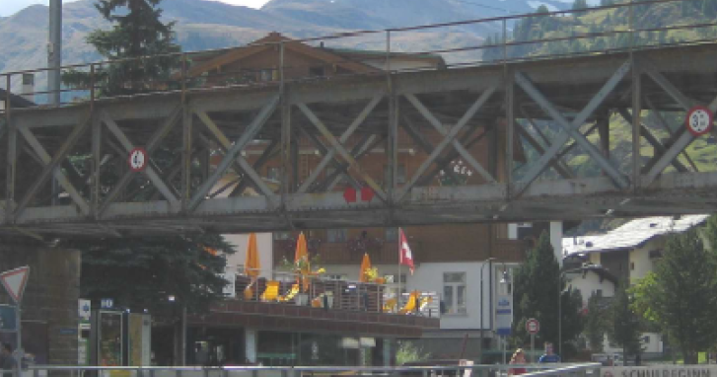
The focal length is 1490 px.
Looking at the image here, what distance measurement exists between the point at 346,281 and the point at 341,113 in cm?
3887

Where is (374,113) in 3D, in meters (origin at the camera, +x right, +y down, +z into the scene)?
(0.33, -1.56, 31.17)

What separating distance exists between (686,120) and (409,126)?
622 cm

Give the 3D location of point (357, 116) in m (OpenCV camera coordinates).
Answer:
(-0.02, -1.44, 30.05)

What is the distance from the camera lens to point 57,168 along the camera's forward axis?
31035mm

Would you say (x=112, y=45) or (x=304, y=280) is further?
(x=304, y=280)

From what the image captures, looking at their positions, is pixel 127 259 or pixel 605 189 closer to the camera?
pixel 605 189

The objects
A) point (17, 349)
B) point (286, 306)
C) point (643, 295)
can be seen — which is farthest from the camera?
point (643, 295)

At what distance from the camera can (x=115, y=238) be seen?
117ft

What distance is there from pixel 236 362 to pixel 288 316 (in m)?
2.63

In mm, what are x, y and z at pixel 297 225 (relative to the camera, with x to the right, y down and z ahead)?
(-1228, 744, 30081)

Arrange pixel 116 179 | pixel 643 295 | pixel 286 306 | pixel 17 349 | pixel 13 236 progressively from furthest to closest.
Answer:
pixel 643 295
pixel 286 306
pixel 116 179
pixel 13 236
pixel 17 349

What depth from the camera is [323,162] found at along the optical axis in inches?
1128

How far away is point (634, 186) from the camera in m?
26.4

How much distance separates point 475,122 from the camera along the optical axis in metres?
30.7

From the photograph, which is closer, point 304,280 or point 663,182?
point 663,182

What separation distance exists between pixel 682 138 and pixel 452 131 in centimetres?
422

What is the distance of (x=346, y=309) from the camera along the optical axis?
206ft

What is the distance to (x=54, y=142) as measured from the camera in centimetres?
3471

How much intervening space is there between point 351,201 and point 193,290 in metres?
12.4

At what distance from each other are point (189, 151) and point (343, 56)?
122 ft

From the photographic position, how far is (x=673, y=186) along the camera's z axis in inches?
1031

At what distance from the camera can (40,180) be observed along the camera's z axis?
3060 centimetres
